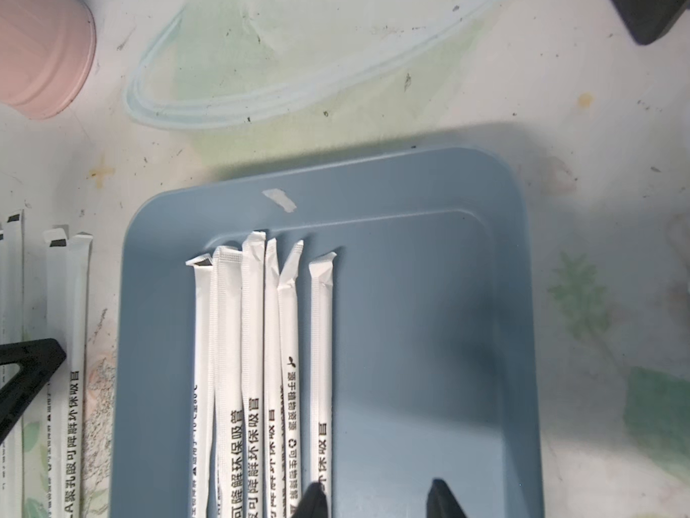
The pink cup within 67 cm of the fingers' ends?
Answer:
Yes.
